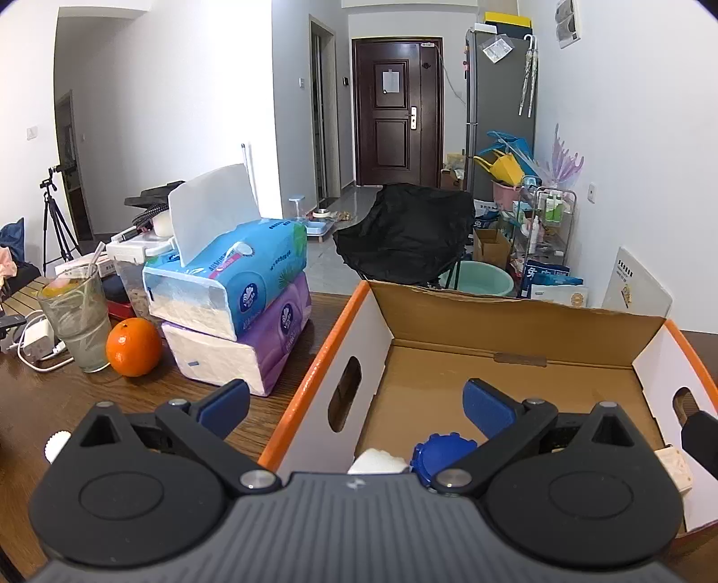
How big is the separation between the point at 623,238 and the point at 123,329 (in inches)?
60.94

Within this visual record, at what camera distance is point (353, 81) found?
3848mm

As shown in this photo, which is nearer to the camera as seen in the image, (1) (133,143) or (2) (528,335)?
(2) (528,335)

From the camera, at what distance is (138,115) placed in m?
2.377

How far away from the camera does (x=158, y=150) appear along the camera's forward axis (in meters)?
2.541

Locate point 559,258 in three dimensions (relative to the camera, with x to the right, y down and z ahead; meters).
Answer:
(1.163, -0.232, 1.673)

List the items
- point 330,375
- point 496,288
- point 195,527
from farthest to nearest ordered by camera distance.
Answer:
point 496,288 → point 330,375 → point 195,527

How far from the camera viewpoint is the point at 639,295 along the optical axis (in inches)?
35.11

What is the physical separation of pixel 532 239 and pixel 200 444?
194.1cm

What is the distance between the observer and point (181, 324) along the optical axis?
0.856 feet

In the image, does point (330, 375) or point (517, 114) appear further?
point (517, 114)

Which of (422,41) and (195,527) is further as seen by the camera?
(422,41)

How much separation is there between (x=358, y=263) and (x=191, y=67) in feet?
7.854

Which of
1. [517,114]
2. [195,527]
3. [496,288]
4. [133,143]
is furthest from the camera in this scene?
[133,143]

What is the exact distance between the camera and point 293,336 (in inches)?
13.26

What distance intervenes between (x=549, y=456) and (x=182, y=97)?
321.2 cm

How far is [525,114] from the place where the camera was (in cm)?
218.6

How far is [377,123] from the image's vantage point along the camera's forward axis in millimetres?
4095

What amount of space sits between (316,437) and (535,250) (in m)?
1.879

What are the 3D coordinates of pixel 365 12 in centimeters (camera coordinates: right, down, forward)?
(10.4, -378.1, 322.5)

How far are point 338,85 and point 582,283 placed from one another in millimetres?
3505

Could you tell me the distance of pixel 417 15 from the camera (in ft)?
10.209

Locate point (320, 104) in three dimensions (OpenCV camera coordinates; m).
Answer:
(-0.402, -2.119, 3.198)
